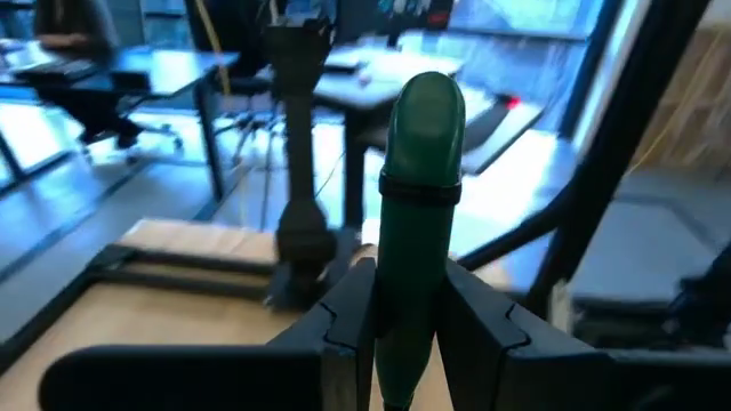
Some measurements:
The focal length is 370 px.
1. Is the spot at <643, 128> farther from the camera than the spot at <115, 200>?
no
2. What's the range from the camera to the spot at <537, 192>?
2.67 m
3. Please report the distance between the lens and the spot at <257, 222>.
2.28 m
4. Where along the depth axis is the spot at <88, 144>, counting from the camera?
2.78 m
